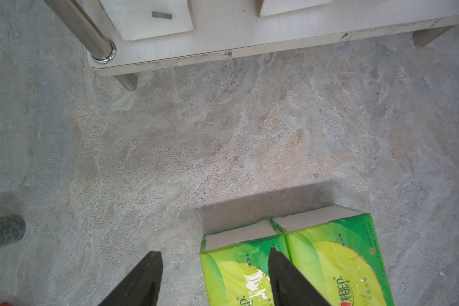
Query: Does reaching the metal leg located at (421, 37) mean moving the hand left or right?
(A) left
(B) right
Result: (B)
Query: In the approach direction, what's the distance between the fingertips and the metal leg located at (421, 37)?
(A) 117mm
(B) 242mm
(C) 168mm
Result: (B)
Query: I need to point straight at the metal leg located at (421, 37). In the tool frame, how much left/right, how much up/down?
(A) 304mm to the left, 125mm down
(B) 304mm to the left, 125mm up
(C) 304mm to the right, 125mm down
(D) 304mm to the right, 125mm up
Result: (D)
